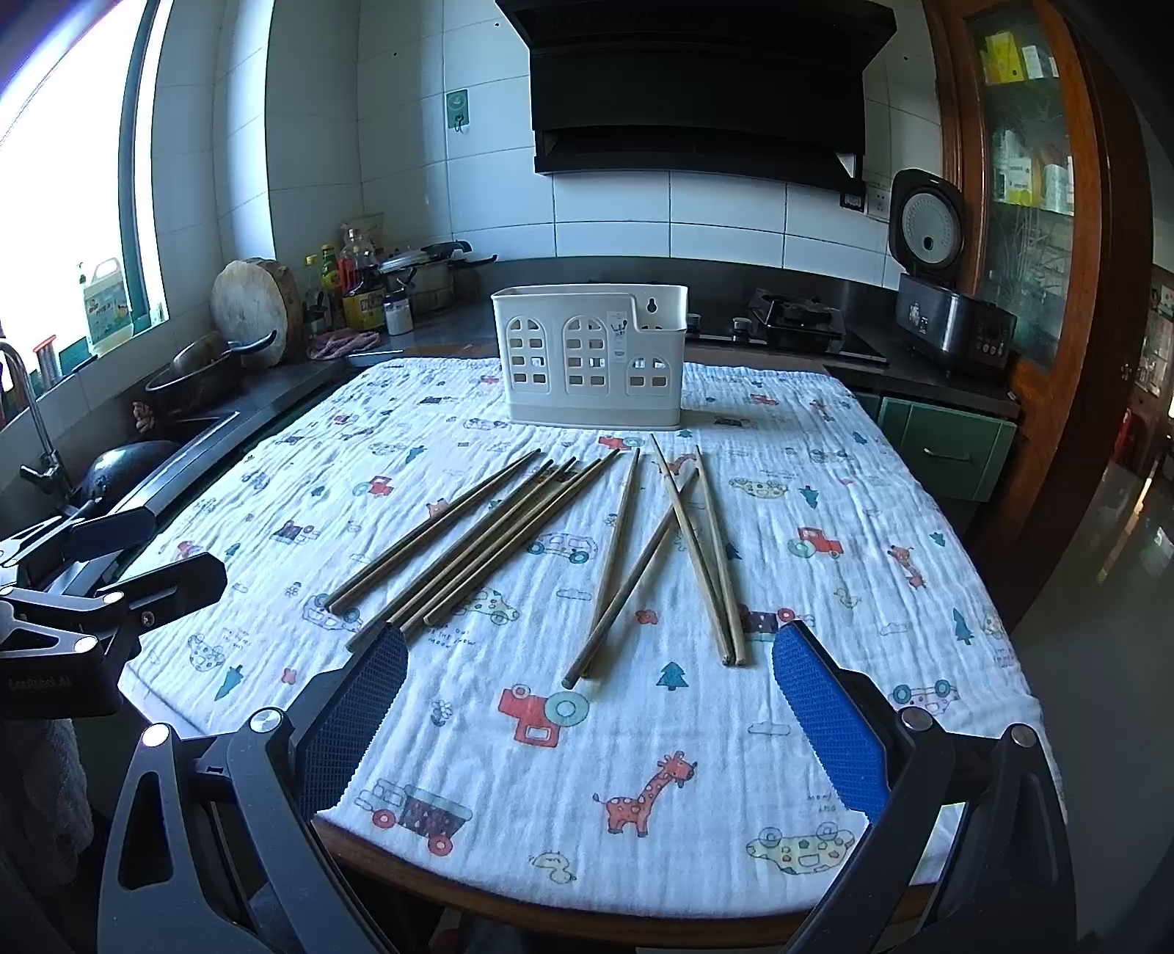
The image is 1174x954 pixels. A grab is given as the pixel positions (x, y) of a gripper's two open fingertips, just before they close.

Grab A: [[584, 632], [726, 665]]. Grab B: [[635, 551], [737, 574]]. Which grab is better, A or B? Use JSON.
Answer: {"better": "B", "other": "off_balance"}

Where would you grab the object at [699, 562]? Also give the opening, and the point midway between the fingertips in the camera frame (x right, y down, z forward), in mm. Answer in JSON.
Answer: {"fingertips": [[633, 539], [740, 556]], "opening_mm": 76, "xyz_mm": [71, 33, 309]}

